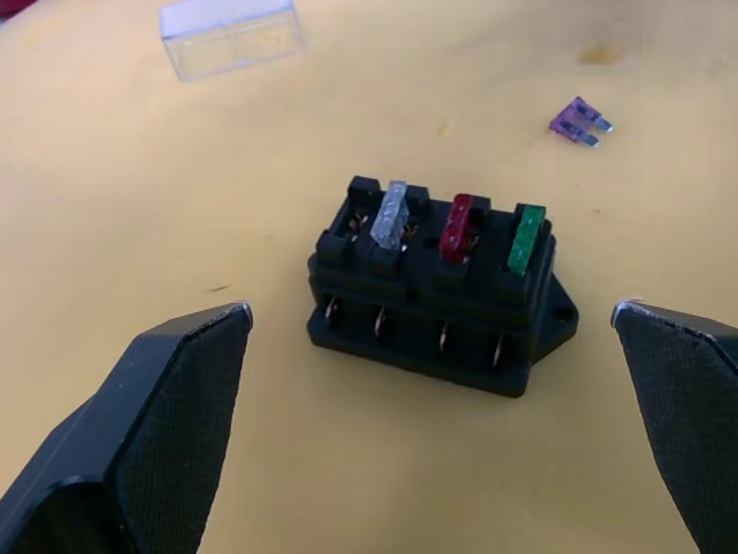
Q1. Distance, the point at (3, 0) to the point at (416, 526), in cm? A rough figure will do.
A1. 41 cm

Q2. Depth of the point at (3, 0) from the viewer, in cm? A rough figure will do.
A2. 34 cm

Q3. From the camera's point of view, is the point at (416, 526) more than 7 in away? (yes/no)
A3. no

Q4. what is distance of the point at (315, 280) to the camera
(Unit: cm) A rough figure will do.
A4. 15 cm

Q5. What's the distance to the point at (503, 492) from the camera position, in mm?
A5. 124 mm

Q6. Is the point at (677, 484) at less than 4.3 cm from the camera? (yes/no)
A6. no

